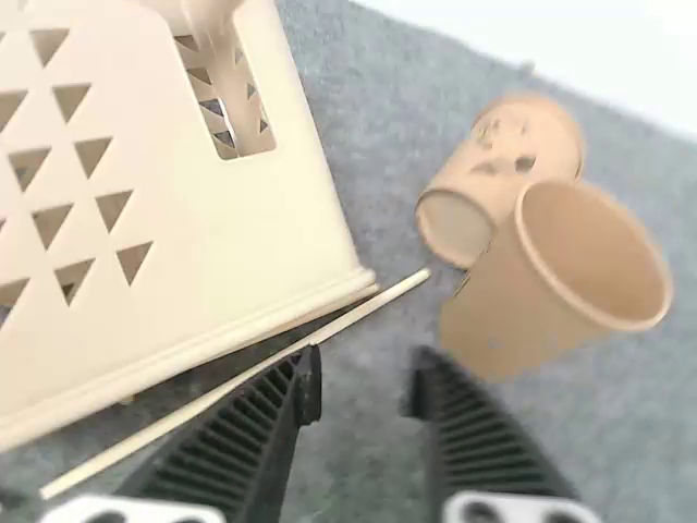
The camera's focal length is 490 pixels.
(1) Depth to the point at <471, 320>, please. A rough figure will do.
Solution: Approx. 23 cm
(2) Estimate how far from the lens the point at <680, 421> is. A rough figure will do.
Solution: Approx. 28 cm
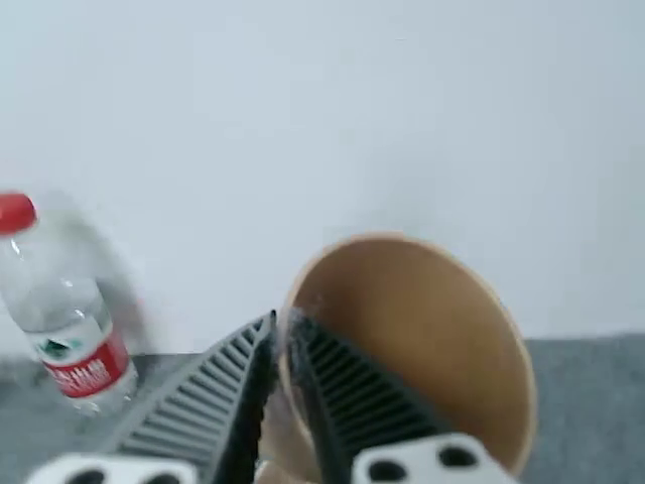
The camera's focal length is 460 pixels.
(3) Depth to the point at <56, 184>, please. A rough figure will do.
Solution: Approx. 38 cm
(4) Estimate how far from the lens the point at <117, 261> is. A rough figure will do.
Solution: Approx. 42 cm
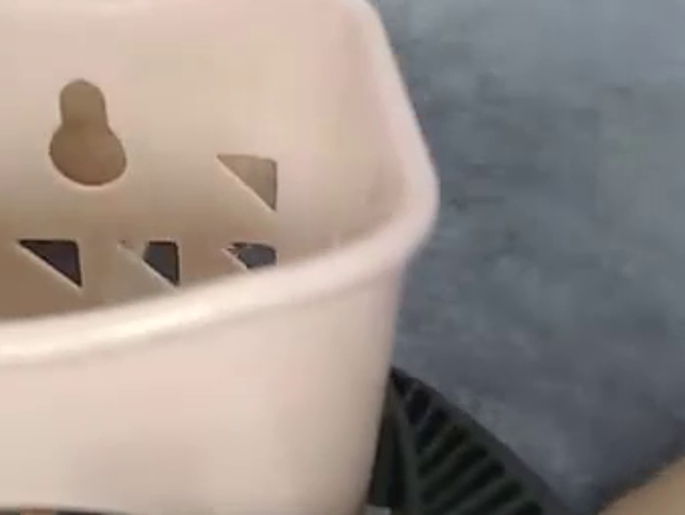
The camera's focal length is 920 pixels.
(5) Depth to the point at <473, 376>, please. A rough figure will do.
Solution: Approx. 28 cm
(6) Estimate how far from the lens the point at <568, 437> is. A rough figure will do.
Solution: Approx. 28 cm
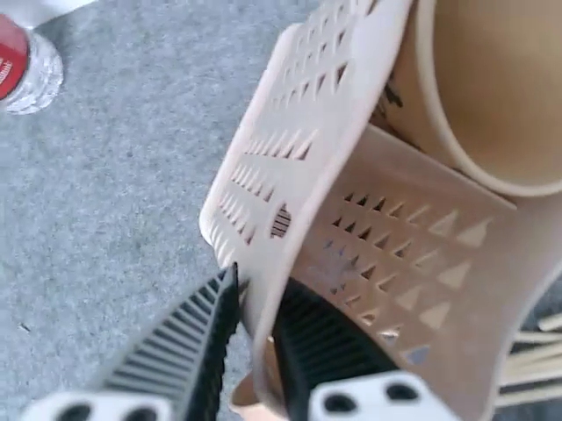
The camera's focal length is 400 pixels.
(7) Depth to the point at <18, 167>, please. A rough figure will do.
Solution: Approx. 29 cm
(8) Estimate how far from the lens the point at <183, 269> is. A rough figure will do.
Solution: Approx. 28 cm
